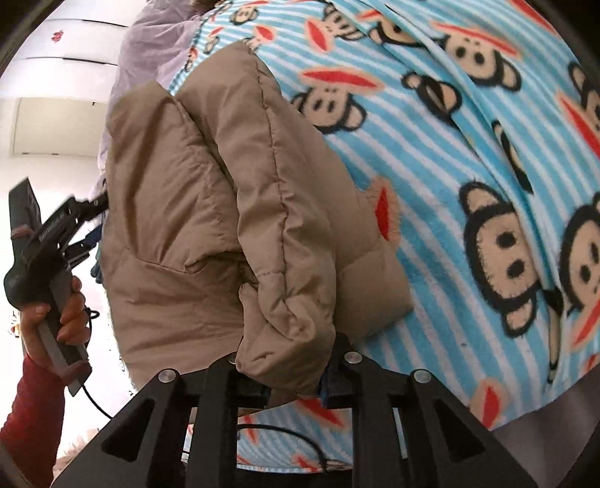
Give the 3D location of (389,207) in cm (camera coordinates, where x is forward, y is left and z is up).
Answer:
(13.3, -5.9, 3.0)

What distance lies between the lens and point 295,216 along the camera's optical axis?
0.079 m

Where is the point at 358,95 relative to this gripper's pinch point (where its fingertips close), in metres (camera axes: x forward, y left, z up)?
(0.011, -0.049, 0.159)

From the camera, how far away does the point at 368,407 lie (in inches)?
2.08

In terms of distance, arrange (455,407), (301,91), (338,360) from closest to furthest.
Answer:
(455,407), (338,360), (301,91)

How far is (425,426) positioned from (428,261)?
0.316 feet

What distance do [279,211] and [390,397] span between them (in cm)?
7.5

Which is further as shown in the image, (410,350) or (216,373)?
(410,350)

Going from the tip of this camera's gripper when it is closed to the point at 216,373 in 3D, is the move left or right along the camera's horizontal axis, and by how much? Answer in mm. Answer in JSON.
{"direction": "left", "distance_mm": 27}

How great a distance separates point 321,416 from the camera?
152 millimetres

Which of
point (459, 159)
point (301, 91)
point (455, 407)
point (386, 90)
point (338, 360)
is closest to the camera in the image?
point (455, 407)

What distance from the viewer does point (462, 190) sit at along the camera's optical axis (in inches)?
4.11

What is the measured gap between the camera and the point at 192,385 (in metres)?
0.065

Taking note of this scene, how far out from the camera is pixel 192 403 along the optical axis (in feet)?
0.205

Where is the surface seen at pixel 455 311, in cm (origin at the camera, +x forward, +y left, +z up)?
(10.6, -9.3, -3.2)

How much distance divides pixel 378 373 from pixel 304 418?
0.137m

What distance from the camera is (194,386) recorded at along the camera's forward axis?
0.214 feet

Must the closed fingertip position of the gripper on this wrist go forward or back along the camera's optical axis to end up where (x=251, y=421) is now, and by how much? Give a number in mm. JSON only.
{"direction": "forward", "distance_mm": 66}

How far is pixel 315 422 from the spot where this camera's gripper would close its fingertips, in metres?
0.106

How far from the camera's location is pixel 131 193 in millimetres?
131

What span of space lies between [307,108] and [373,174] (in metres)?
0.087

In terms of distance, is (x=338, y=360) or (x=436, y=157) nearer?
(x=338, y=360)

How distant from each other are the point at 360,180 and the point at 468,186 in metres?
0.071

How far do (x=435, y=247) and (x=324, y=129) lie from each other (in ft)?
0.389

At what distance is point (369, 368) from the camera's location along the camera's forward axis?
0.230 feet

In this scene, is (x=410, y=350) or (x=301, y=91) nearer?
(x=410, y=350)

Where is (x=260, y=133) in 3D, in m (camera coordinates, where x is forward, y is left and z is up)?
(0.087, 0.014, 0.052)
